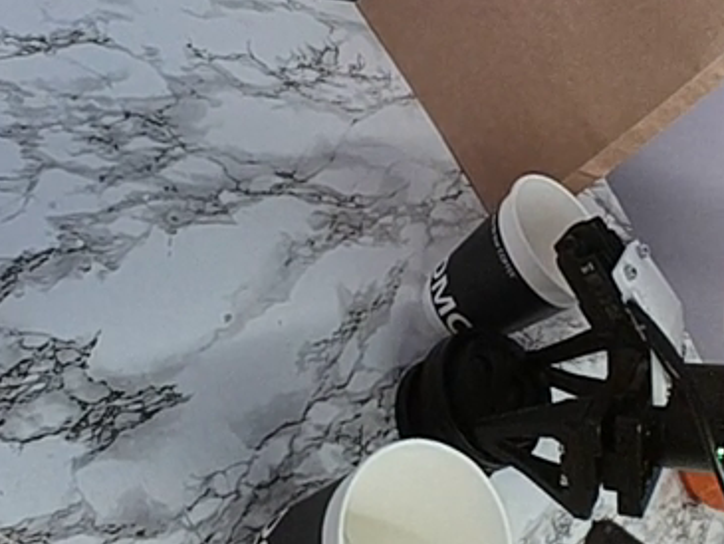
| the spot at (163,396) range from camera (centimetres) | 33.4 |
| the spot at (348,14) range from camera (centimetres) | 59.6 |
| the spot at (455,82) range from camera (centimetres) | 56.0 |
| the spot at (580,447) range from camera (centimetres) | 30.4 |
